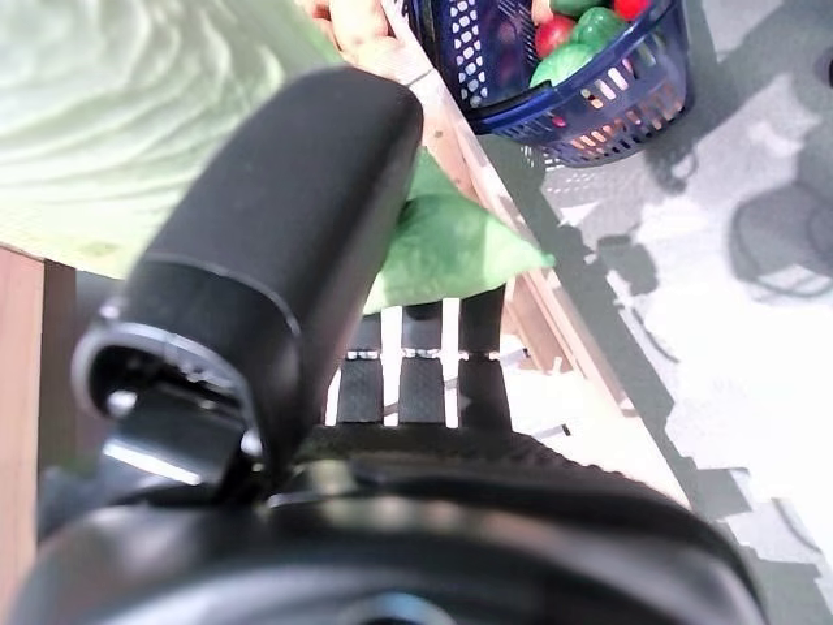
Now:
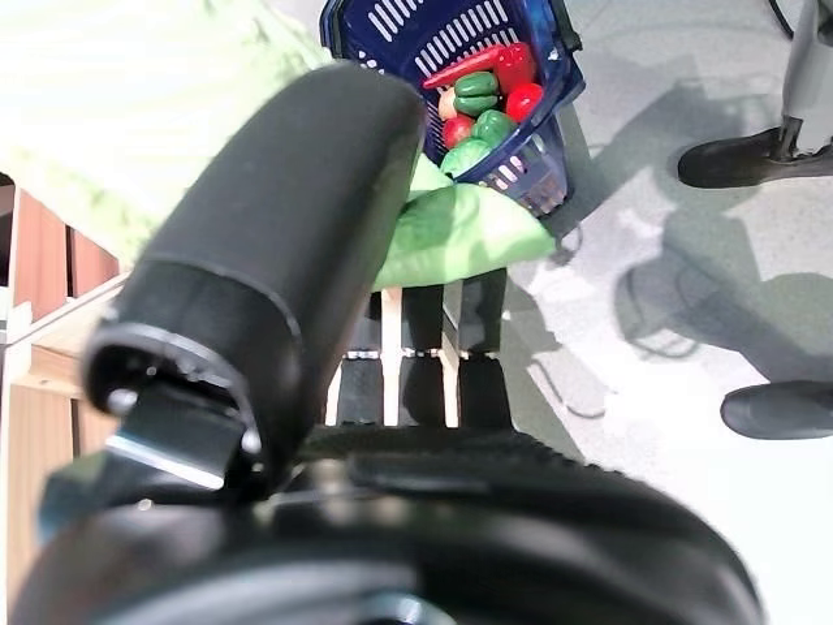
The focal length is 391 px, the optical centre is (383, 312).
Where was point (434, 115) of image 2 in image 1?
[525, 19]
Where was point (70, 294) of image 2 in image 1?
hidden
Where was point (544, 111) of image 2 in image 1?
[667, 2]
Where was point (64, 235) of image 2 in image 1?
hidden
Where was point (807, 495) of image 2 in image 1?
out of view
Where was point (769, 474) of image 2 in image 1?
out of view
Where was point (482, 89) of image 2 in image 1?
out of view
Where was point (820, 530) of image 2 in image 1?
out of view
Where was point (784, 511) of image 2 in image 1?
out of view
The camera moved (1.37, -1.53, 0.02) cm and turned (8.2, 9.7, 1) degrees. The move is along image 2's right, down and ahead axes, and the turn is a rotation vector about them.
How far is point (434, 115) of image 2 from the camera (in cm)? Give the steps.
Same point in image 1: (525, 19)
Lens distortion: small
Without the rotation = (525, 19) rotated by (-8.2, -9.7, -1) degrees = (441, 107)
Shift in y = 107 − 115 = -8 px, too small to triangulate
Depth ≈ 78.0 cm
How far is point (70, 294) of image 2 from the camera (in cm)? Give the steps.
Same point in image 1: hidden, so can't triangulate
Depth ≈ 45.8 cm
